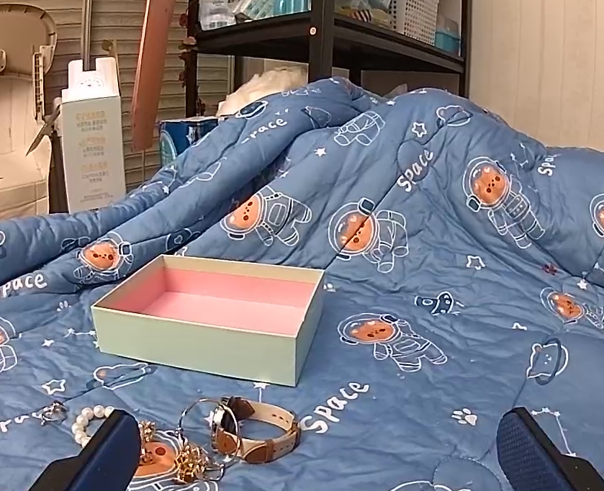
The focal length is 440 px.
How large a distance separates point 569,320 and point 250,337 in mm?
384

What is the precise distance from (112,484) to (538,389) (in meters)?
0.368

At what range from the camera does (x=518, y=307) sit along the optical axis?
1.605 feet

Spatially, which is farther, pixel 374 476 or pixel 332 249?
pixel 332 249

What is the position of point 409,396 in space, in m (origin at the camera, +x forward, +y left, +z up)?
(0.344, -0.089, -0.124)

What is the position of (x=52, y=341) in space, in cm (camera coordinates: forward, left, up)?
(38.8, 25.2, -9.1)

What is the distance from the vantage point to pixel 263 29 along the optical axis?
946 millimetres

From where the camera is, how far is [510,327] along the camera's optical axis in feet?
1.506

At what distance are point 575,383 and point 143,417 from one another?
37.6cm

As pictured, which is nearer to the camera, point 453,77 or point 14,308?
point 14,308

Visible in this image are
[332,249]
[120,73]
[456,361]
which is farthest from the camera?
[120,73]

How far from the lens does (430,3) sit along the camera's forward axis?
1.180 metres

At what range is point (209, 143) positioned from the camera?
689 mm

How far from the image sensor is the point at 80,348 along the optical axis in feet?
1.273

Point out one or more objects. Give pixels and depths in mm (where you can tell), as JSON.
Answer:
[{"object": "pearl bracelet", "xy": [84, 419]}, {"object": "gold trinket", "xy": [191, 461], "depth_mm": 265}, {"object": "tan strap", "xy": [256, 432]}]

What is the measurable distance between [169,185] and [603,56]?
1.313 m

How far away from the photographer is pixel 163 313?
47.3cm

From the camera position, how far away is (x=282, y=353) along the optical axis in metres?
0.349
